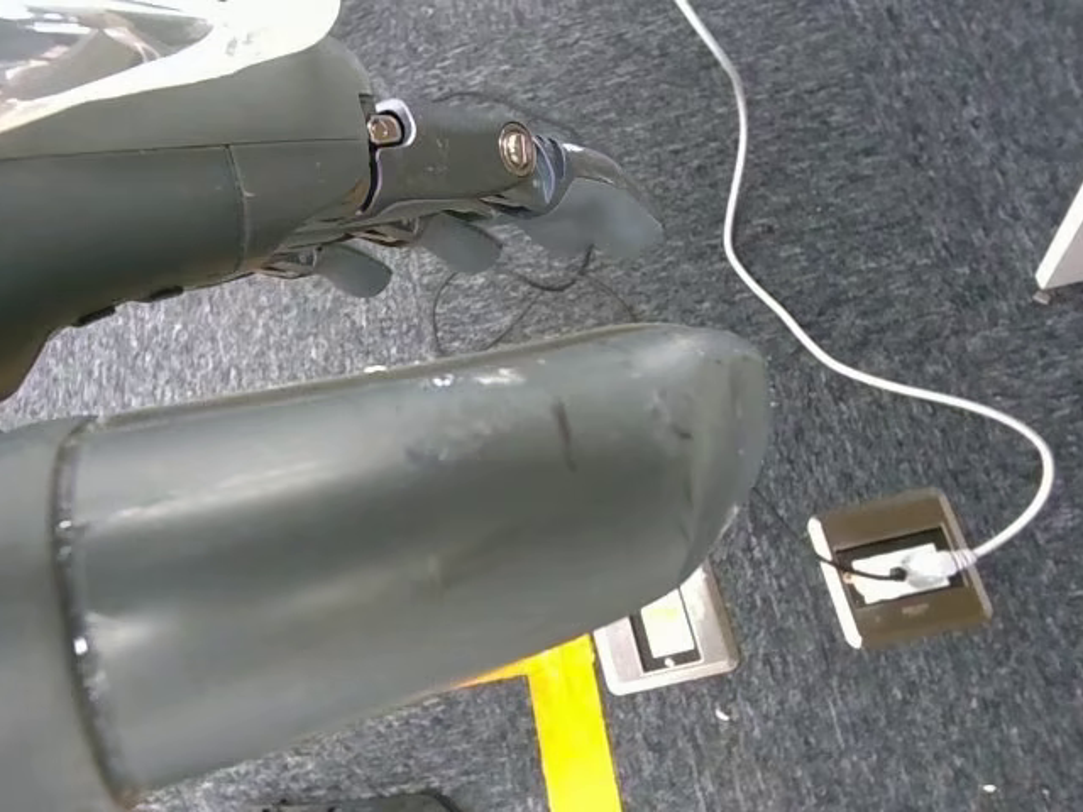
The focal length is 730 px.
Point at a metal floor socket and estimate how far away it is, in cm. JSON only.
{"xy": [670, 643], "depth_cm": 65.7}
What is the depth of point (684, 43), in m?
0.819
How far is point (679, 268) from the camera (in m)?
0.749
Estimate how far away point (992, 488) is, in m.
0.633
